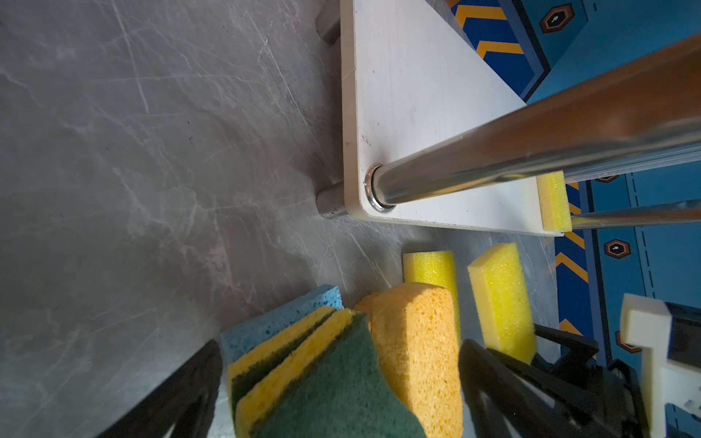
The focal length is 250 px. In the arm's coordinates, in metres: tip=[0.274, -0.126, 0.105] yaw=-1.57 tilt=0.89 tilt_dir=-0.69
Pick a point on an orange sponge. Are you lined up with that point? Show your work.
Orange sponge: pixel (417, 341)
Spot straight below the gripper: (270, 324)
Offset right in the image ≈ 0.090 m
Offset up in the image ≈ -0.017 m
Image right, in the arm's axes = (cos(yaw), sin(yaw)) = (cos(-1.57), sin(-1.57)) = (0.001, -1.000)
Image up, in the arm's axes = (-sin(yaw), cos(yaw)) = (1.000, 0.001)
Move = offset right · image right + offset up · image up = 0.090 · (0.001, -1.000) + (-0.017) · (1.000, 0.001) = (-0.017, -0.090) m
New position = tip + move = (0.274, -0.126) + (-0.017, -0.090) = (0.257, -0.216) m
Length of the move = √((-0.017)² + (-0.090)²) = 0.092 m
Lined up (within 0.02 m)? 0.092 ≥ 0.02, so no
